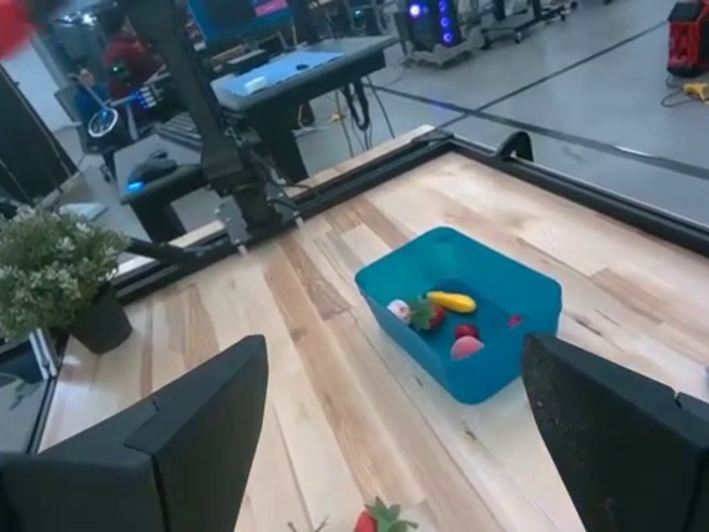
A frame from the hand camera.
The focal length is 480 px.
Give the range difference of the surface at [12, 87] relative to the surface at [665, 448]. Answer: 406.3 centimetres.
Checking: how far is the surface at [164, 353] from my camera right now? Answer: Close to 63.4 centimetres.
distance from camera to the surface at [228, 77]? Answer: I'd say 147.7 centimetres.
Check if the surface at [477, 509] is closer to camera than the surface at [65, 299]. Yes or no? Answer: yes
What's the range from the camera to the surface at [446, 294]? Answer: Roughly 52.5 centimetres from the viewpoint.
